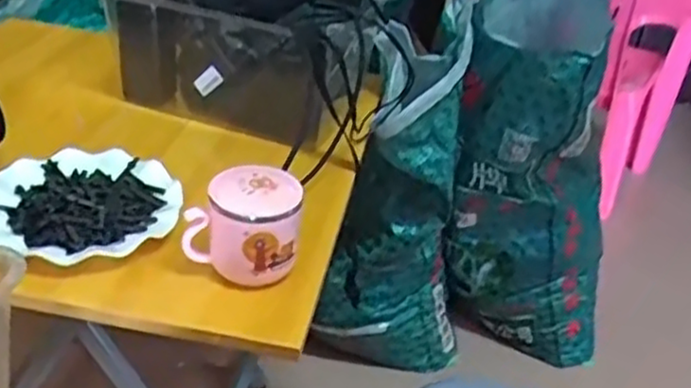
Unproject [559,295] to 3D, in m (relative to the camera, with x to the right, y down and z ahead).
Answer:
(0.371, 0.176, 1.273)

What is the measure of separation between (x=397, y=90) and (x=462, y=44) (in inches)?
6.10

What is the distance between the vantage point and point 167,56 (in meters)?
0.934

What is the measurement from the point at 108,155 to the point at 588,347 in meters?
0.956

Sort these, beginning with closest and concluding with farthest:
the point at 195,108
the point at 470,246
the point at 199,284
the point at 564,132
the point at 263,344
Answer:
1. the point at 263,344
2. the point at 199,284
3. the point at 195,108
4. the point at 564,132
5. the point at 470,246

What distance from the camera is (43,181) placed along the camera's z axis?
2.405ft

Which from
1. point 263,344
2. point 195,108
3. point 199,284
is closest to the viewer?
point 263,344

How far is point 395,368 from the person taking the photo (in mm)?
1262

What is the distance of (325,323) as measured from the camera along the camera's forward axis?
119.0 cm

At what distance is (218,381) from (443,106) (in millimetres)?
593

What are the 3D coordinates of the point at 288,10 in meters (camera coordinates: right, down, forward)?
(-0.065, -0.209, 0.841)

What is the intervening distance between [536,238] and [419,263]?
20.1cm

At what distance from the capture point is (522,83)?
102.9 cm

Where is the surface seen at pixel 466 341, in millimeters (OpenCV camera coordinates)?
(219, 267, 1334)

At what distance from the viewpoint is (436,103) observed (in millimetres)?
967

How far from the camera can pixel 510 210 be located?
1192mm

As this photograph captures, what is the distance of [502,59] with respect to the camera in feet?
3.351

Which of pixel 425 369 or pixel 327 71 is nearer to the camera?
pixel 327 71

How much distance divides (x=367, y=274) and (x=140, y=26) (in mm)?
519

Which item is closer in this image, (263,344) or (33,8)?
(263,344)

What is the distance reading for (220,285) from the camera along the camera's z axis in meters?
0.660

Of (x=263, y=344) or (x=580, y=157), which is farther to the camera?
(x=580, y=157)

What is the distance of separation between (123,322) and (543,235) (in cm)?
81.1
